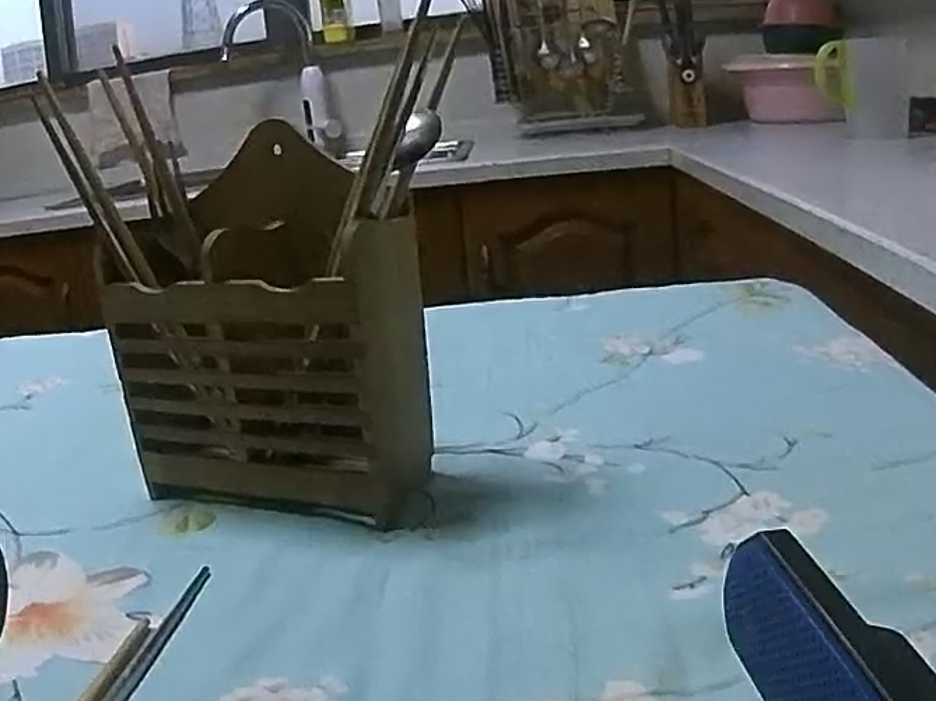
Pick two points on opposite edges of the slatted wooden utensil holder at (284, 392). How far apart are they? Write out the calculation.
True size ≈ 18.8 cm
Edges: (246, 137), (280, 506)
Size in pixels = √((280 - 246)² + (506 - 137)²) = 371 px
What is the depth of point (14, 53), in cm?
223.0
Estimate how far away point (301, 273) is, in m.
0.437
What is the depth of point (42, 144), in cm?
210.6
